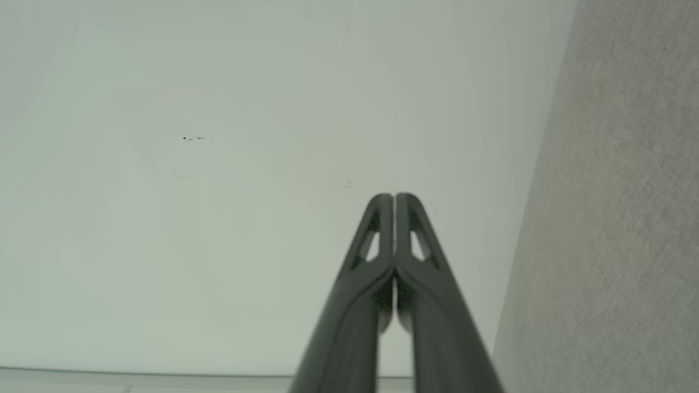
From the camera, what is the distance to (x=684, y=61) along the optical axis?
7.26 inches

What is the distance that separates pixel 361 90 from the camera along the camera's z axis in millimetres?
622

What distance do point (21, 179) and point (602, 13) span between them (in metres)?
0.94

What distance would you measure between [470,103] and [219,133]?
0.40 meters

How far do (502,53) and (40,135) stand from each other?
753mm

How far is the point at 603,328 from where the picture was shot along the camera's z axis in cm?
26.7

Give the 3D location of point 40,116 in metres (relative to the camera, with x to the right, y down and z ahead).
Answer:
(-0.501, -0.131, 0.713)

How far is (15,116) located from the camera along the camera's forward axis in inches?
28.24

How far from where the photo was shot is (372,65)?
0.60 meters

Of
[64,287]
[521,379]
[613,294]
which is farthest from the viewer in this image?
[64,287]

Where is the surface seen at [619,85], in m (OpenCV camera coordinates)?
(0.167, -0.069, 0.243)

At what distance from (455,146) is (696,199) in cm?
49.0

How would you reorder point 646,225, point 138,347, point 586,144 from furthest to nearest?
point 138,347 > point 586,144 > point 646,225

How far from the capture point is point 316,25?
0.57 metres

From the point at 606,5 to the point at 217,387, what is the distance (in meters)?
1.05

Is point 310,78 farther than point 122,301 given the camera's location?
No

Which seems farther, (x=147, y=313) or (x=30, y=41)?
(x=147, y=313)

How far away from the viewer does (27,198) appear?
32.55 inches

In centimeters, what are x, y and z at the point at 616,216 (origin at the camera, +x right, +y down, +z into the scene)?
(16.7, 1.3, 24.8)

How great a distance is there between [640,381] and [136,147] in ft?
2.46

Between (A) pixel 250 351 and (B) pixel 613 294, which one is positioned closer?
(B) pixel 613 294

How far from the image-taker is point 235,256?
2.861 feet

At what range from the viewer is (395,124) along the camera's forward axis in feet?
2.14
